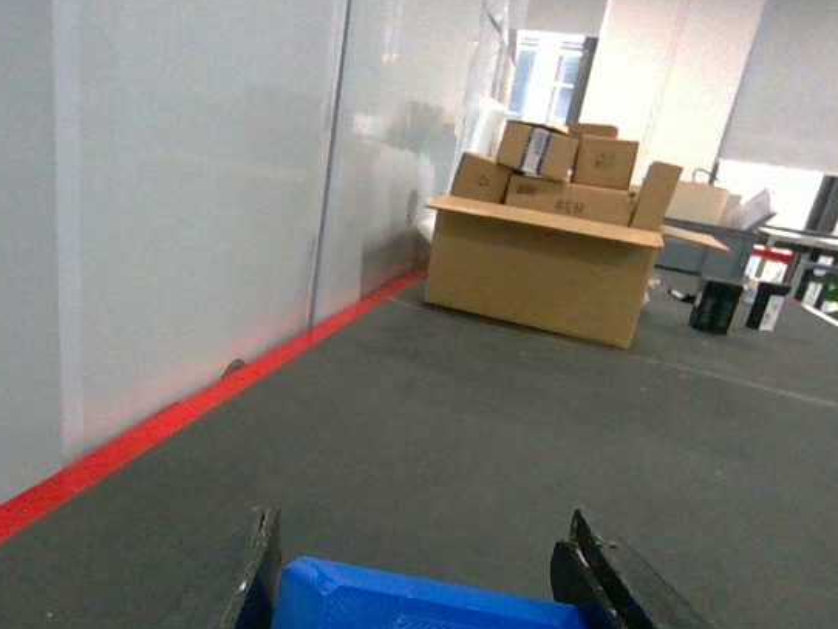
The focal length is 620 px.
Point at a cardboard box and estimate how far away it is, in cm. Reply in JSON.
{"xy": [532, 150], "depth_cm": 129.1}
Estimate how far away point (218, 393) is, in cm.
83.4
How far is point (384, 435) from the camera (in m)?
0.775
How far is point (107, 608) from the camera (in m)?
0.443
